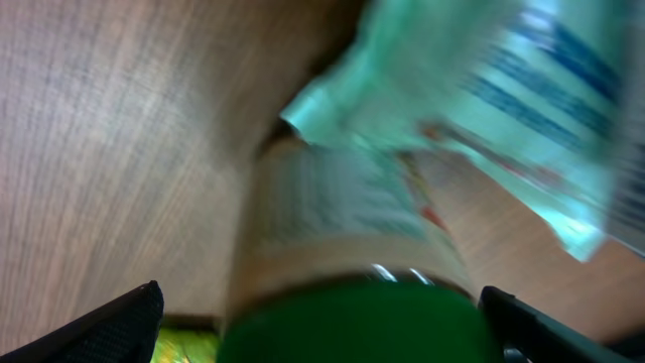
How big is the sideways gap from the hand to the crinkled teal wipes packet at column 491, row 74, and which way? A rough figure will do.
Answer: 3 cm to the right.
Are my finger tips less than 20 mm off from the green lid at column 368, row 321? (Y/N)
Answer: N.
